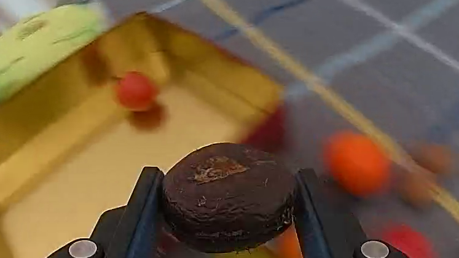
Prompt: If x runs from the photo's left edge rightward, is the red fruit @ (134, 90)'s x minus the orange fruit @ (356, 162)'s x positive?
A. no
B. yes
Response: A. no

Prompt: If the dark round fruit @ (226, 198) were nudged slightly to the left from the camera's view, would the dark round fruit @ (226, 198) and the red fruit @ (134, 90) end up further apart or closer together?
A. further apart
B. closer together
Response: B. closer together

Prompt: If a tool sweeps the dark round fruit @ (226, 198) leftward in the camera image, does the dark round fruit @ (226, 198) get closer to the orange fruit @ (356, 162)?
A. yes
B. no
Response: B. no

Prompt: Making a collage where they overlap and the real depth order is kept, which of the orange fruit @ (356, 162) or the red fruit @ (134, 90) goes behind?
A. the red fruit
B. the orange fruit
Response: A. the red fruit

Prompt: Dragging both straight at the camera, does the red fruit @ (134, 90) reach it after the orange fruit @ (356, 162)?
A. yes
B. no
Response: A. yes

